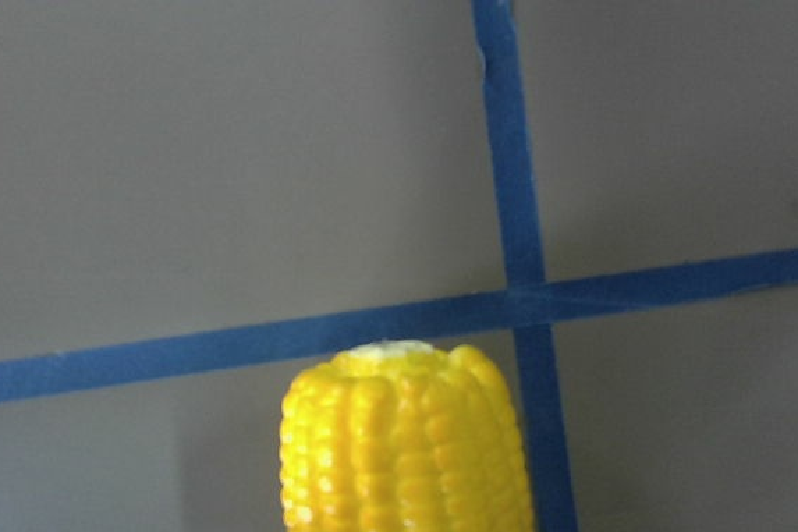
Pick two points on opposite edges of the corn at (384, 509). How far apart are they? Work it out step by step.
Actual span: about 4.9 cm
Edge pixels: (284, 516), (530, 500)
Span in the image = sqrt((530 - 284)^2 + (516 - 500)^2) = 247 px
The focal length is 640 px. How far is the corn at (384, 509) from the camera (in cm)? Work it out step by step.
Distance = focal length * actual span / span in the image = 640 * 4.9 / 247 = 12.7 cm
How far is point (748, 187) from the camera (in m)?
0.161
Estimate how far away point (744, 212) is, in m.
0.161
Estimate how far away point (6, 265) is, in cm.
15.6
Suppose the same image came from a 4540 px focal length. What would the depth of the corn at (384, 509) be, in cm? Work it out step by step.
Distance = focal length * actual span / span in the image = 4540 * 4.9 / 247 = 90.1 cm
